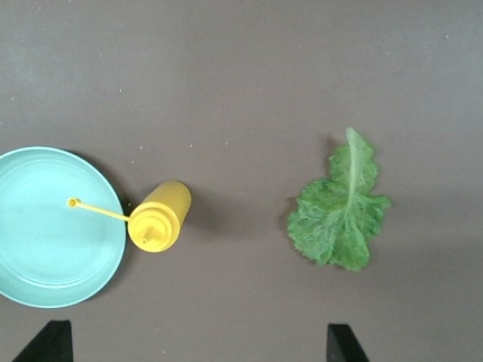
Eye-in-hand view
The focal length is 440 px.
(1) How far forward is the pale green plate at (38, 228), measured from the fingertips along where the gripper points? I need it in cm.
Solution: 37.3 centimeters
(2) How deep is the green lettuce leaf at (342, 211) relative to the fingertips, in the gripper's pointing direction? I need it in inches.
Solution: 13.8 inches
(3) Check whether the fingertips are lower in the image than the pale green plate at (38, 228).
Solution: yes
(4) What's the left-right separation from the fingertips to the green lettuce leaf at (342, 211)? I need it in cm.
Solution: right by 14.4 centimeters
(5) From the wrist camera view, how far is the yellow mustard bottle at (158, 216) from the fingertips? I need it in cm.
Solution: 23.3 centimeters
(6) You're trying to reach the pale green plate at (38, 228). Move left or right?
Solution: left
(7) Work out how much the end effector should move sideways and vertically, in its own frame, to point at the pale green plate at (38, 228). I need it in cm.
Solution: left by 22.6 centimeters, down by 5.0 centimeters
